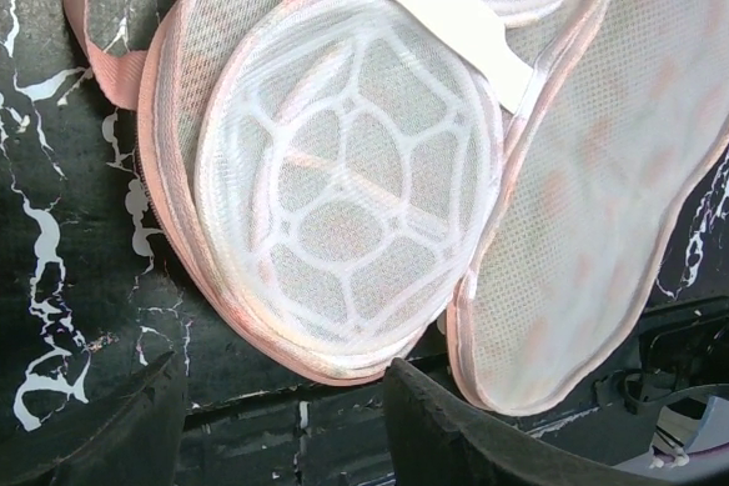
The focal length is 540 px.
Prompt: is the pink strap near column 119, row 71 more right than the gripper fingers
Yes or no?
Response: no

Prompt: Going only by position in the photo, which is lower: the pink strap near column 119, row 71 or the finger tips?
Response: the finger tips

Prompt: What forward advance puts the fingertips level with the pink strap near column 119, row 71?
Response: 87 millimetres

